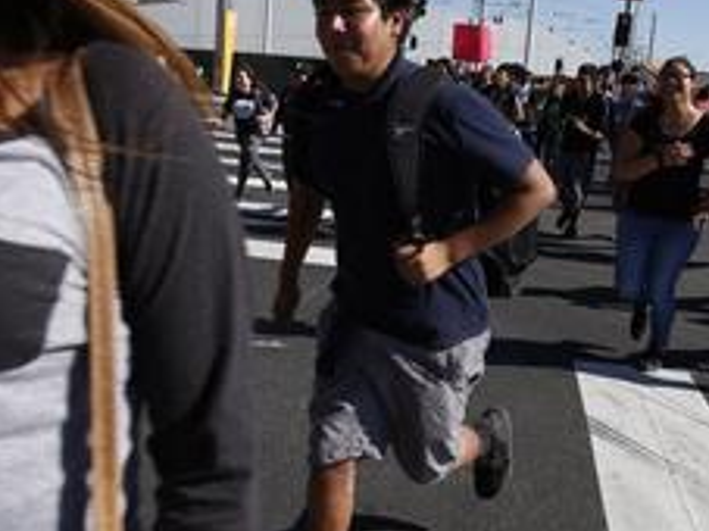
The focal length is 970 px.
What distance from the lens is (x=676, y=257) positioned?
5.81m

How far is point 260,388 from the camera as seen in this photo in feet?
17.1

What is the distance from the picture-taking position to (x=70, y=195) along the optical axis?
2.83 ft

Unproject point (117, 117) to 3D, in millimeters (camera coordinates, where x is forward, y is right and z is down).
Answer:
(884, -209, -131)

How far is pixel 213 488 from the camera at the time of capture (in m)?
0.91

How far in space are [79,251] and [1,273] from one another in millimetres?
65

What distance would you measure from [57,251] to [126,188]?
80mm

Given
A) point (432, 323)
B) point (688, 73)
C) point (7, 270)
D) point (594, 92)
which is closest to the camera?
point (7, 270)

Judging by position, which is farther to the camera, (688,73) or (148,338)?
(688,73)

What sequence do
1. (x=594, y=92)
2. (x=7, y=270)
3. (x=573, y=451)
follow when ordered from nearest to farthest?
1. (x=7, y=270)
2. (x=573, y=451)
3. (x=594, y=92)

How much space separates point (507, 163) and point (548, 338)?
398cm

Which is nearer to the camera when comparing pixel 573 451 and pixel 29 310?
pixel 29 310

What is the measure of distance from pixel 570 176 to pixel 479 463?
25.3ft

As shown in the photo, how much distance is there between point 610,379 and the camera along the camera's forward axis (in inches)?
227

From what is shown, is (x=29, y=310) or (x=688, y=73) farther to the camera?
(x=688, y=73)

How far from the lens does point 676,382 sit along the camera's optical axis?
5786mm

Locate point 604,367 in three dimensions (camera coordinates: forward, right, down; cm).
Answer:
(602, 159, 64)

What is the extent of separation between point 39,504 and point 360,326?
2047 millimetres

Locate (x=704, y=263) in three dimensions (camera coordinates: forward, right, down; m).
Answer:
(9.76, 3.62, -0.01)

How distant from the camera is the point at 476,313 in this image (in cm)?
298

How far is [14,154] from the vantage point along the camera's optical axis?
2.81 feet

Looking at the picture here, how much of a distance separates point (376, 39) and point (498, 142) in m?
0.47

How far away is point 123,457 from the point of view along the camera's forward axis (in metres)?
0.98
